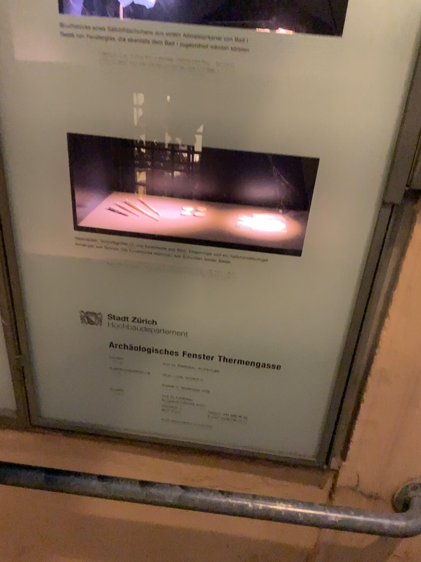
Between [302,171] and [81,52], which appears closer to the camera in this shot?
[81,52]

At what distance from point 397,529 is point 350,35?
0.84 meters

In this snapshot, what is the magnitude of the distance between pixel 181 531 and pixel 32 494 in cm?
35

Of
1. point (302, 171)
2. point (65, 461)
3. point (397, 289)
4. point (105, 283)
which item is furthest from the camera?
point (65, 461)

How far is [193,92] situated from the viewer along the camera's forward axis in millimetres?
635

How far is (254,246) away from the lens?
29.3 inches

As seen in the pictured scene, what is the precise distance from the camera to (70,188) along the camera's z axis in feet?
2.37

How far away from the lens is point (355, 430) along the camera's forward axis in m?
0.88

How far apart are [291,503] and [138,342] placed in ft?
1.49

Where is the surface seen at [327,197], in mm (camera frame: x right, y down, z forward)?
(170, -112, 677)

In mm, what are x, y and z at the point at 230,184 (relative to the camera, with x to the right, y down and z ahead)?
(41, -179, 923)

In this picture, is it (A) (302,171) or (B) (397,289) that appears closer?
(B) (397,289)

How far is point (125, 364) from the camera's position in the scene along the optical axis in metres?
0.87

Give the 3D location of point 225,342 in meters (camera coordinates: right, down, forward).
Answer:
(0.03, 0.12, 0.82)

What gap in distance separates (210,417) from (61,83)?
63 centimetres

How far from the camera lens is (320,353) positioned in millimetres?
807

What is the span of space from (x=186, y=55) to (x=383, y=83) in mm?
259

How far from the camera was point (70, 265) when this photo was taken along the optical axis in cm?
79

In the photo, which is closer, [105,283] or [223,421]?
[105,283]

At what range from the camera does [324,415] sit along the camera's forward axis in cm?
86

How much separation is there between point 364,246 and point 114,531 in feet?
2.92

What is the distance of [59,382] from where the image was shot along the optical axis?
91cm

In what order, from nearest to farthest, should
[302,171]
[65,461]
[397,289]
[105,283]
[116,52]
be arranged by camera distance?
[116,52] < [397,289] < [105,283] < [302,171] < [65,461]
